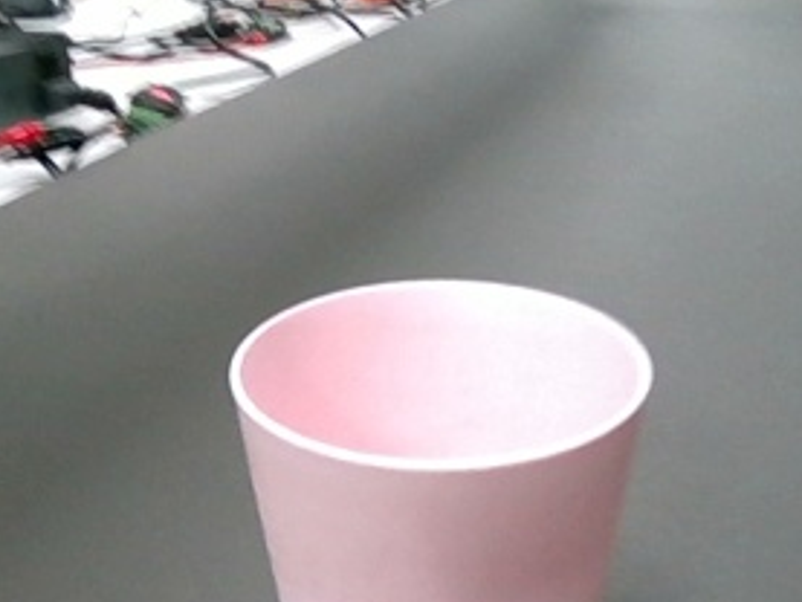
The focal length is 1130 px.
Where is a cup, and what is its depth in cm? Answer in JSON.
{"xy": [435, 426], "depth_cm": 23.9}
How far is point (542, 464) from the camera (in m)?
0.176
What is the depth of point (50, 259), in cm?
49.4
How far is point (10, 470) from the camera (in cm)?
33.3
